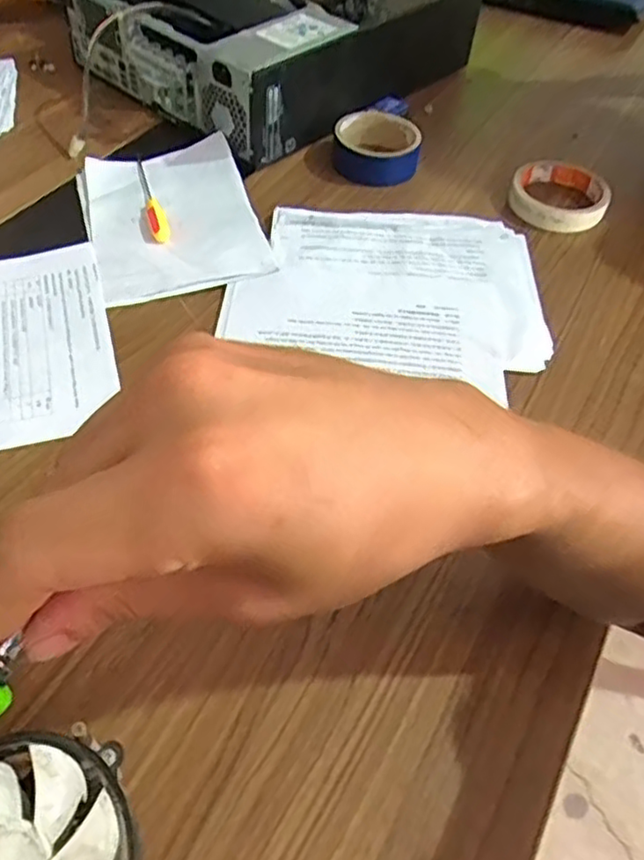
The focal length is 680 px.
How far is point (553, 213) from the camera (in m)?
0.620
